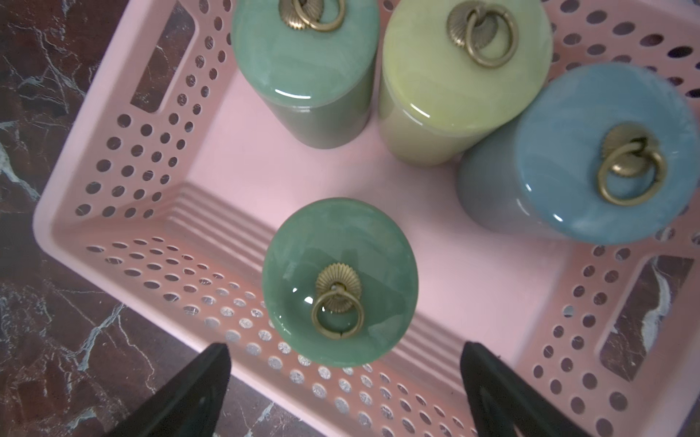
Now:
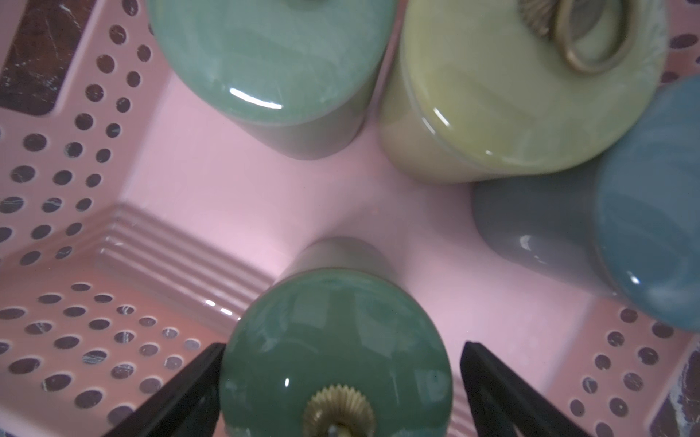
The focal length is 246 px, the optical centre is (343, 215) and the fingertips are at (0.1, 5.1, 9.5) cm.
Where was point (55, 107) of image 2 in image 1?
[159, 108]
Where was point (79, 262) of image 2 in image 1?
[156, 223]
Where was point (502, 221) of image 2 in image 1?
[475, 194]
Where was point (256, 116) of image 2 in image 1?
[291, 102]
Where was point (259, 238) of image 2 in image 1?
[285, 208]
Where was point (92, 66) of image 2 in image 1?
[183, 82]
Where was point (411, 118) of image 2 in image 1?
[396, 111]
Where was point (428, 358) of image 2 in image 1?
[403, 261]
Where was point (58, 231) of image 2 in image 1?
[148, 195]
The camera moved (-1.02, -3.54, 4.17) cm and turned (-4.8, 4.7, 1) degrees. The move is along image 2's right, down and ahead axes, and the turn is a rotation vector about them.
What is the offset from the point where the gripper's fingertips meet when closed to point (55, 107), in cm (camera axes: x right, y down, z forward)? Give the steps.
Match in image 1: (159, 108)
Lens distortion: small
With the camera's turn undone = (159, 108) rotated by (4.8, -4.7, -1) degrees = (114, 78)
Parallax in x = 114 − 55 = 59 px
Pixels from centre = 114 − 343 = -229 px
Depth = (focal length × move right − pixels from centre × move ahead) / parallax = (246 × (-1.02) − (-229) × 4.17) / 59 = (-250.92 − (-954.93)) / 59 = 704.01 / 59 = 11.9 cm
Right of the camera ≈ -14.0 cm
Down from the camera ≈ -4.9 cm
From the fingertips = (right, down, depth) − fingertips = (-14.0, -4.9, 11.9) − (0.1, 5.1, 9.5) = (-14.1, -10.0, 2.4) cm
Is that point where the fingertips would close? no
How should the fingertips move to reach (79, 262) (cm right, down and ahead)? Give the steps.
Match in image 1: (156, 223)
Lens distortion: small
With the camera's turn undone = (156, 223) rotated by (4.8, -4.7, -1) degrees = (122, 206)
Parallax in y = 206 − 262 = -56 px
Pixels from centre = 206 − 215 = -9 px
Depth = (focal length × move down − pixels from centre × move ahead) / parallax = (246 × (-3.54) − (-9) × 4.17) / (-56) = (-870.84 − (-37.53)) / (-56) = -833.31 / (-56) = 14.9 cm
Right of the camera ≈ -16.1 cm
Down from the camera ≈ 2.7 cm
From the fingertips = (right, down, depth) − fingertips = (-16.1, 2.7, 14.9) − (0.1, 5.1, 9.5) = (-16.2, -2.4, 5.4) cm
Is that point where the fingertips would close? no
